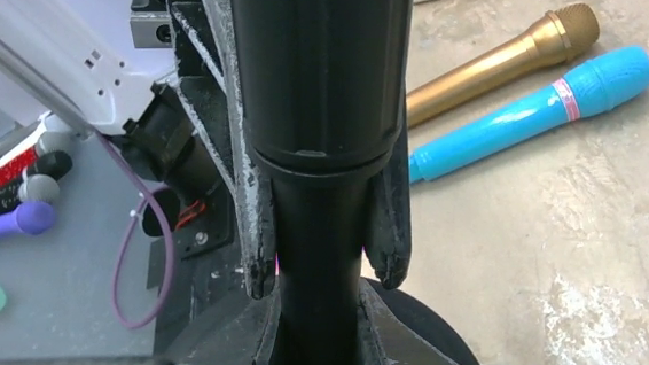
If you had to point to where the blue microphone seen at (610, 78) isn't, would you point right or left of centre?
Left.
If you push the gold microphone seen at (560, 36) sideways from its left side, as seen from the camera, does it move toward the gripper or away from the gripper?
Away from the gripper.
Gripper's trailing side when heading for the gold microphone seen at (560, 36), camera view: right or left?
Left.
